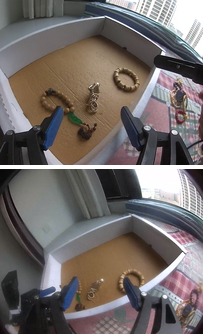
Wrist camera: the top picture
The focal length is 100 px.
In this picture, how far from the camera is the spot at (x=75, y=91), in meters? roughly 0.244 m
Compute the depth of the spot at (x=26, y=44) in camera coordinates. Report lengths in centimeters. roughly 20.3 cm
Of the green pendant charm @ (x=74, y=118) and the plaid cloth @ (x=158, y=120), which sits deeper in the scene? the plaid cloth
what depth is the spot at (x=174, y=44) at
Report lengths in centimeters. roughly 58.8 cm
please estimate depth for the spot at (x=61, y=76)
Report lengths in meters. roughly 0.260 m
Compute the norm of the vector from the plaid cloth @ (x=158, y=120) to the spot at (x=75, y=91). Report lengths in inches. roughly 9.9 in
